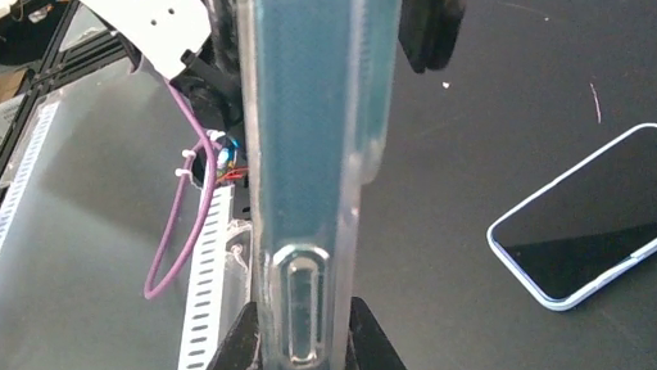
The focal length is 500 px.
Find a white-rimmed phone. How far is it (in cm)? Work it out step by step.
Pixel: (631, 198)
Endpoints: (576, 166), (639, 261)
Span in pixels = sqrt((639 - 576)**2 + (261 - 166)**2) = 114 px
Physical span ~ 8.0 cm
Depth = focal length * physical span / span in pixels = 500 * 8.0 / 114 = 35.1 cm
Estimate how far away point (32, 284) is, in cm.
60.6
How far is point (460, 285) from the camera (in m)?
0.370
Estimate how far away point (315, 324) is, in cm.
6.6
